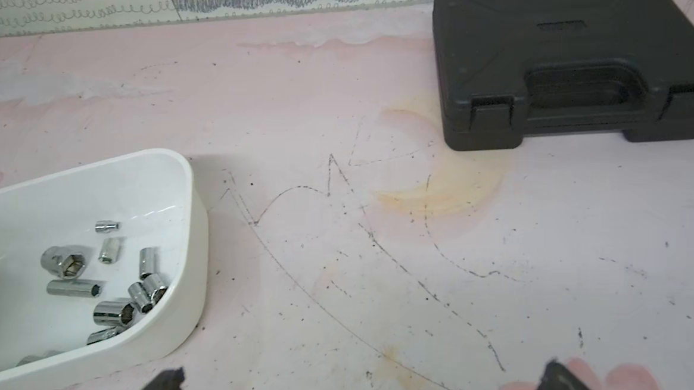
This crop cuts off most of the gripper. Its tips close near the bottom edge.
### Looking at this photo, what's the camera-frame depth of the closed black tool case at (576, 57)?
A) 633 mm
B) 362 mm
B) 362 mm

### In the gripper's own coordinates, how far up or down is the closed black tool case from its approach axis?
up by 4 mm

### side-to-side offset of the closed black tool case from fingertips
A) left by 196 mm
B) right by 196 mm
B) right by 196 mm

